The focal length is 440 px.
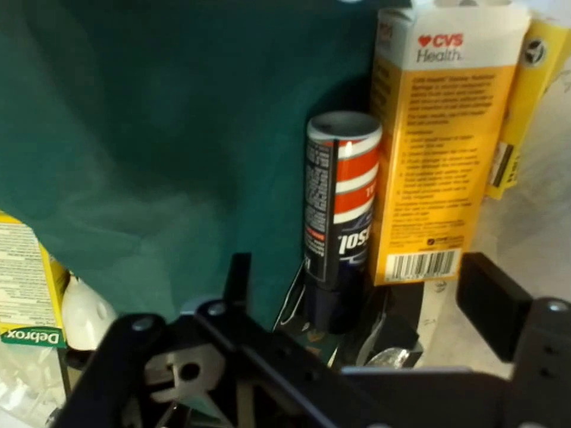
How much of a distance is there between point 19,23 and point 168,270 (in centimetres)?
10.7

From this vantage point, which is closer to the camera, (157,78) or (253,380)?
(253,380)

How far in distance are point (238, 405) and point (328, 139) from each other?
0.418 ft

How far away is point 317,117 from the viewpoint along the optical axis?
0.21 meters

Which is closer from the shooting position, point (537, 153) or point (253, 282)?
point (537, 153)

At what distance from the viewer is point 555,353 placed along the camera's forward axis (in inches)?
3.60

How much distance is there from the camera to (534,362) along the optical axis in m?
0.09

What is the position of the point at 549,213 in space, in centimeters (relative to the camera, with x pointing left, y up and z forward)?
(-13.2, 0.0, 22.1)

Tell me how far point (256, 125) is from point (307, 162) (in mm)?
38

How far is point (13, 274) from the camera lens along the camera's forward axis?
27.1cm

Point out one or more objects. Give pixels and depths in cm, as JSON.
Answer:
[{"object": "orange box", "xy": [432, 179], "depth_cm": 21.0}, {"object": "striped can", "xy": [342, 196], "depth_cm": 21.2}]

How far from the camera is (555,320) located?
11.0 cm

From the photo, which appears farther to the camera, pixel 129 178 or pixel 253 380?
pixel 129 178

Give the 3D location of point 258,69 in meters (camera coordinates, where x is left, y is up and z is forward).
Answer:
(0.011, 0.058, 0.175)

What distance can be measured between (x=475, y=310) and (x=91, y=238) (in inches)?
5.80

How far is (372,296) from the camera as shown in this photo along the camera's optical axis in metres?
0.25

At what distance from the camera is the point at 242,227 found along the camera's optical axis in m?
0.21

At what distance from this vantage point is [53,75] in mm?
140
